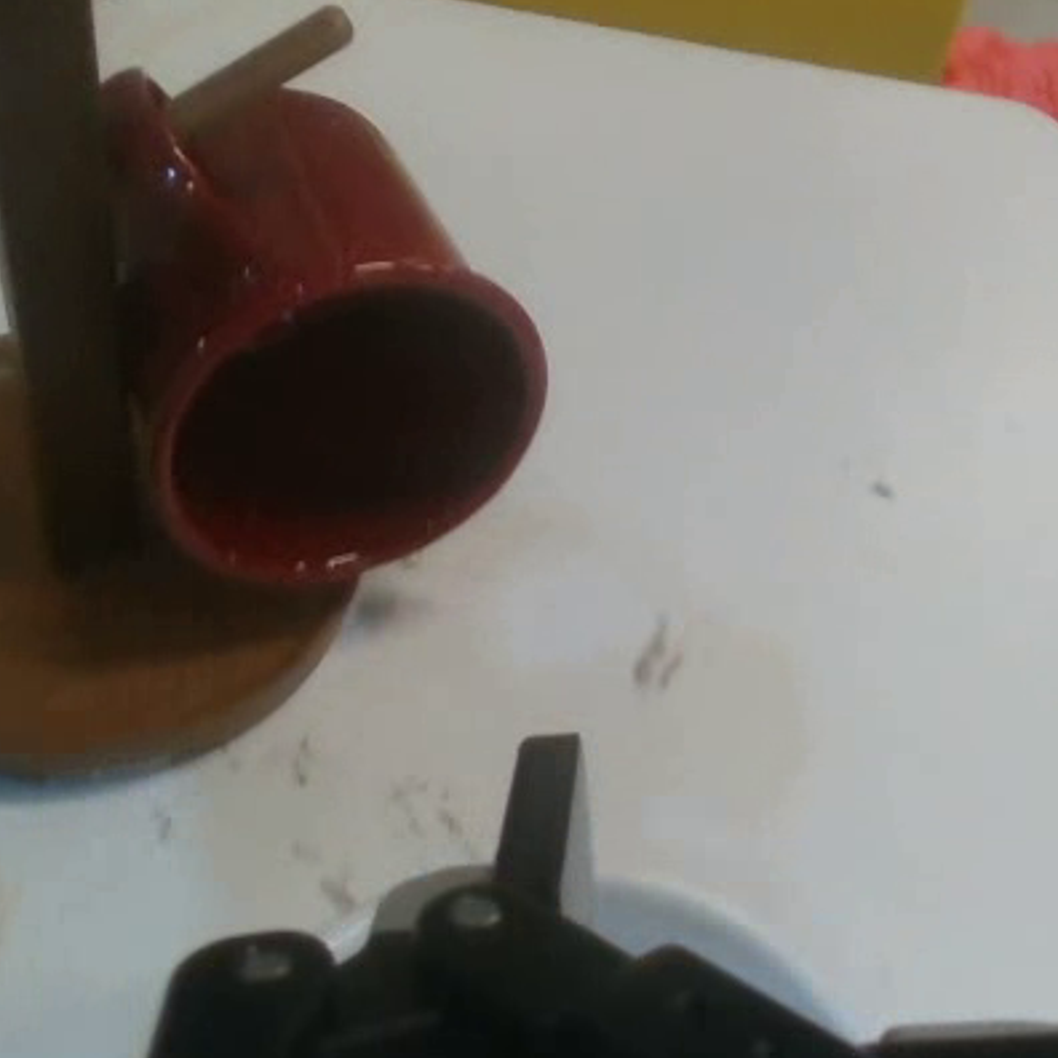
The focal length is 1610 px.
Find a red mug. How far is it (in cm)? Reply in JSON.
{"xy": [335, 383], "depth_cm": 46.9}
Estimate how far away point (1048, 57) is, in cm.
109.7
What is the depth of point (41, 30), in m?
0.322
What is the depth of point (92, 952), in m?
0.385
